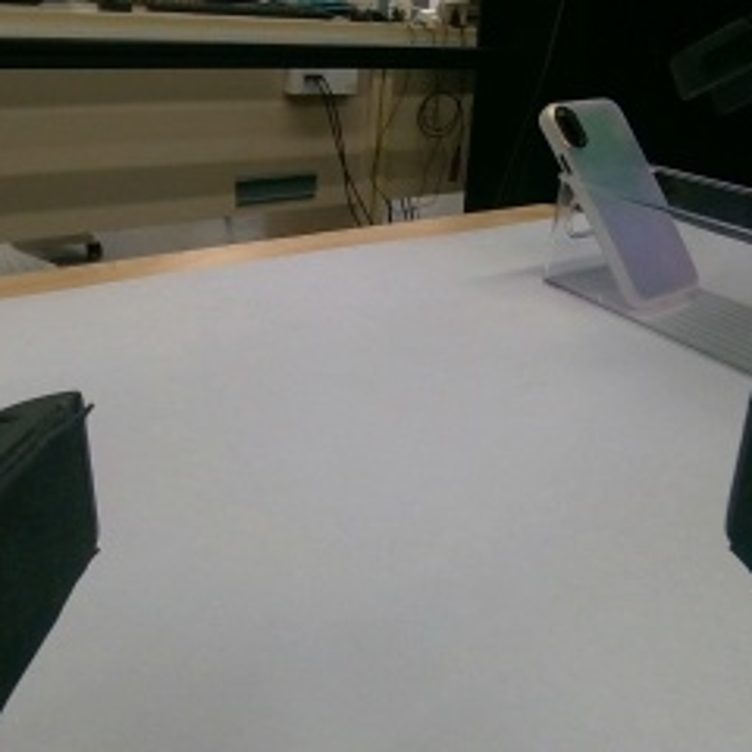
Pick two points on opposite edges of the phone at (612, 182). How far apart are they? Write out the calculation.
True size ≈ 14.8 cm
Edges: (573, 102), (670, 301)
Size in pixels = √((670 − 573)² + (301 − 102)²) = 221 px
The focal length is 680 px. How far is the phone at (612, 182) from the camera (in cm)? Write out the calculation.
Depth = focal length × true size / size in pixels = 680 × 14.8 / 221 = 45.5 cm
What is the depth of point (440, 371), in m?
0.351
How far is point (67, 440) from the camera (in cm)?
8.5
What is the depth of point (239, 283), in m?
0.439
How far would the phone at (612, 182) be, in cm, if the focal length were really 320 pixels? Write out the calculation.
Depth = focal length × true size / size in pixels = 320 × 14.8 / 221 = 21.4 cm
